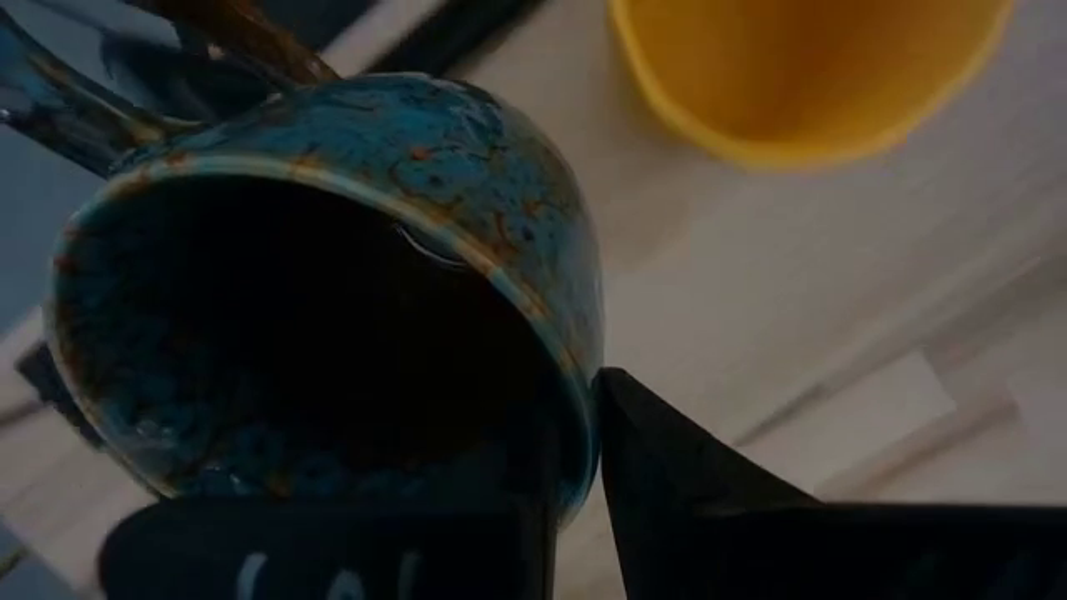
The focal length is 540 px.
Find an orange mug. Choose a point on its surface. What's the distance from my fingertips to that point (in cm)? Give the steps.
Where the fingertips would meet: pixel (587, 399), depth ≈ 11.0 cm
Orange mug: pixel (807, 75), depth ≈ 19.5 cm
Forward = object depth − fingertip depth = 19.5 − 11.0 = 8.5 cm
Right of the fingertips ≈ 8.8 cm
Down from the fingertips ≈ -10.3 cm
Distance = √(forward² + right² + down²) = √(8.5² + 8.8² + (-10.3)²) = 16.0 cm
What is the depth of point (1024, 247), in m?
0.26
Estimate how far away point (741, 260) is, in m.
0.23
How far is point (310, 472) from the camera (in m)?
0.12
